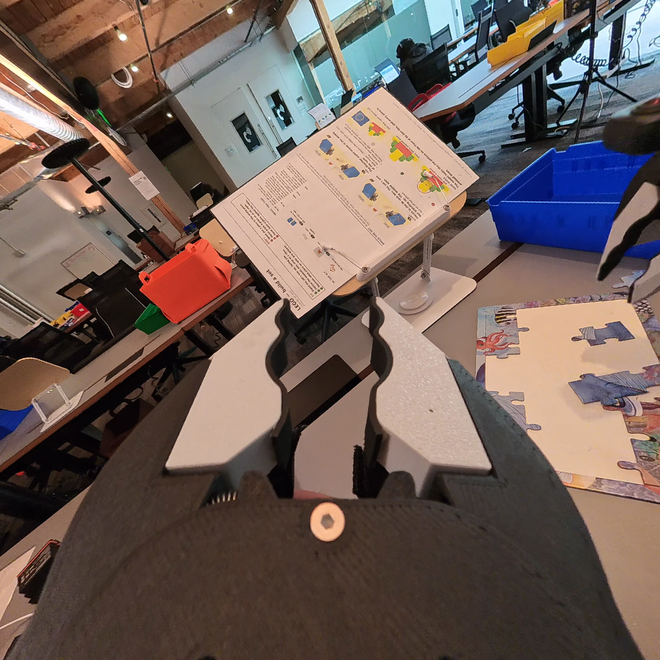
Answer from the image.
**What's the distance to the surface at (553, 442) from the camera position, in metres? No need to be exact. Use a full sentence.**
The depth of the surface at (553, 442) is 0.3 m.

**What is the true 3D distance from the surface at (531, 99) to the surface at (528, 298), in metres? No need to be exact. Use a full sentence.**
The distance separating the surface at (531, 99) and the surface at (528, 298) is roughly 3.0 m.

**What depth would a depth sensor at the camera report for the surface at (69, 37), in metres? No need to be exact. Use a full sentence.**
From where the picture was taken, the surface at (69, 37) is about 3.5 m away.

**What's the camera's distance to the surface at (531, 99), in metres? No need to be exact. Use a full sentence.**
In camera coordinates, the surface at (531, 99) has a depth of 2.4 m.

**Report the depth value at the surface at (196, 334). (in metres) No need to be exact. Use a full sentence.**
Along the camera's viewing axis, the surface at (196, 334) is 1.9 m out.

